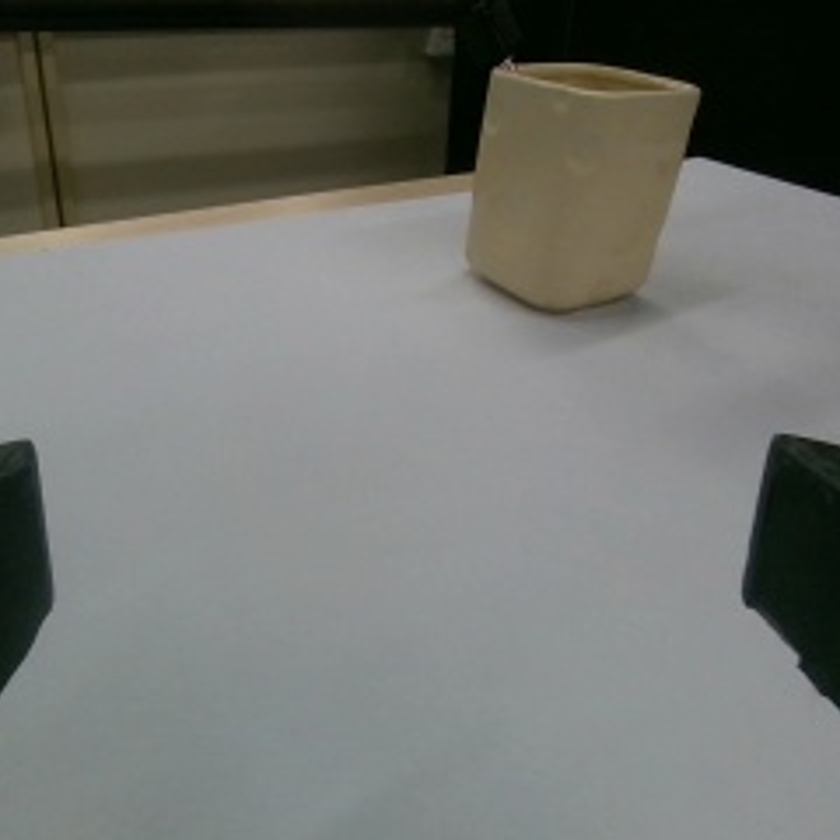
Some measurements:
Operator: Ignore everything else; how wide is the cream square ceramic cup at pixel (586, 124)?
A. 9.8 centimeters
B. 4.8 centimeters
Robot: A
